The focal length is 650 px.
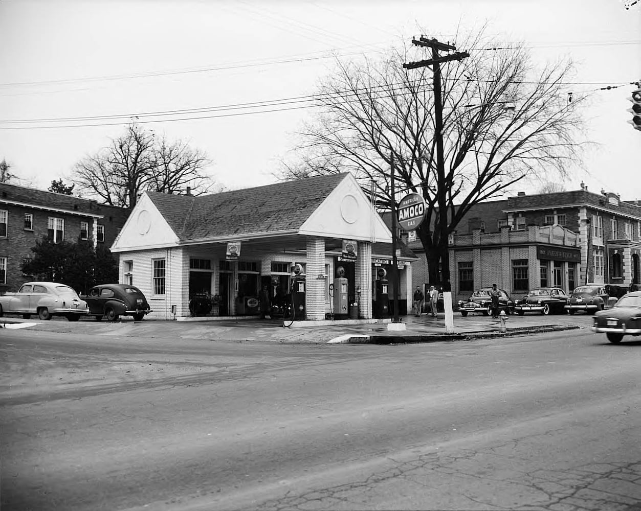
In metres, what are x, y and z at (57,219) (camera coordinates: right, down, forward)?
(-20.04, -2.74, 49.34)

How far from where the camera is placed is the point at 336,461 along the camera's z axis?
6.11 metres

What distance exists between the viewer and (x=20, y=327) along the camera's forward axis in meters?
25.5

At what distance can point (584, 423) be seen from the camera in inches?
305

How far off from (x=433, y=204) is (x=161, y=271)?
16937 mm

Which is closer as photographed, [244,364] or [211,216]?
[244,364]

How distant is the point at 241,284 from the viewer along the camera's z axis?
32125 millimetres

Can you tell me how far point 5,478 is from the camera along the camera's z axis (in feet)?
18.8

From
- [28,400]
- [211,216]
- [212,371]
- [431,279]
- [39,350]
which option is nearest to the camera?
[28,400]

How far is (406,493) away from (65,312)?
27.8 meters

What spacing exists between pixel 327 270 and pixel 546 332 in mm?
14677

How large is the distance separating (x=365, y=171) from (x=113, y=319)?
59.0 feet

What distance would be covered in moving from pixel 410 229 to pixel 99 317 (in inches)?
625

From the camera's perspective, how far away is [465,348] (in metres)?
17.4

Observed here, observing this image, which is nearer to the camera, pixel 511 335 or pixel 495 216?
pixel 511 335

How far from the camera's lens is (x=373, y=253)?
38906 millimetres

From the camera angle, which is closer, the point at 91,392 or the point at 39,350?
the point at 91,392

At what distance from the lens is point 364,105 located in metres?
38.2

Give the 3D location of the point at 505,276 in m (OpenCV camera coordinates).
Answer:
(14.19, 1.59, 49.72)

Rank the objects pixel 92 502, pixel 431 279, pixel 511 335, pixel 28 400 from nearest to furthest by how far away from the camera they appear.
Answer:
pixel 92 502
pixel 28 400
pixel 511 335
pixel 431 279

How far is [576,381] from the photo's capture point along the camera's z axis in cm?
1080

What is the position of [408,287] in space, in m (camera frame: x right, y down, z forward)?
(5.64, 2.08, 41.56)

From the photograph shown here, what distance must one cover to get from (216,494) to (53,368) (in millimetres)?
9055
